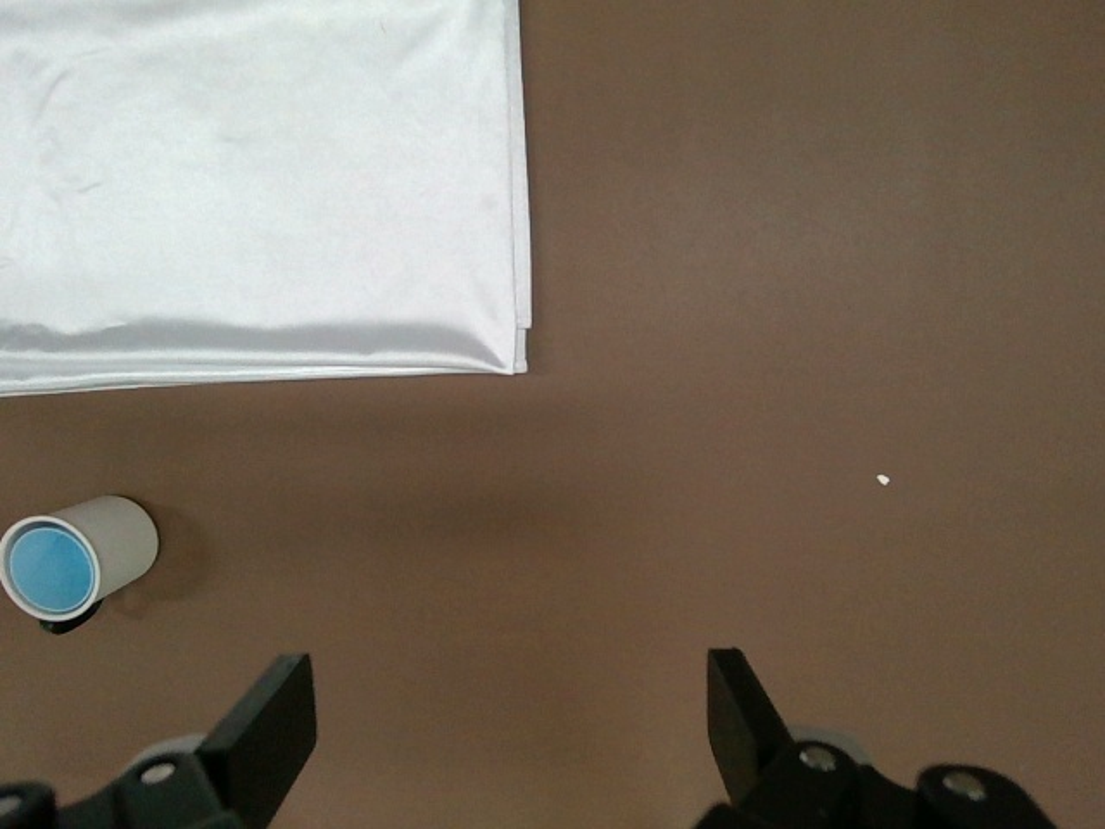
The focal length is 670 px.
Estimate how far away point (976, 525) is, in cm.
56.9
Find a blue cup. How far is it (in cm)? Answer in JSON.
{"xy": [49, 567], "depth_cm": 57.7}
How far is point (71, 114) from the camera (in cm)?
59.5
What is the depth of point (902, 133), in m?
0.531
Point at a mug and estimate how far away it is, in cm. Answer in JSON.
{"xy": [119, 532], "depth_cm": 60.2}
